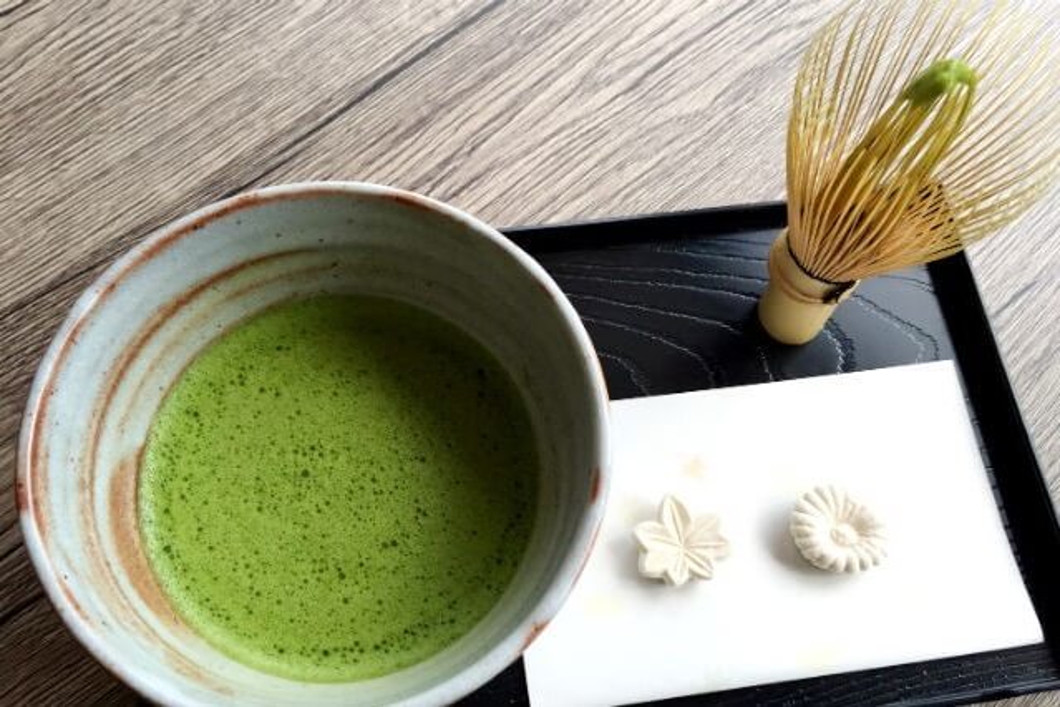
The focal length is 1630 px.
check: width of the matcha green tea < 2.2 inches?
nope
Tell me how wide the white wagashi sweet @ 836,531 is.
Around 1.0 inches, I'd say.
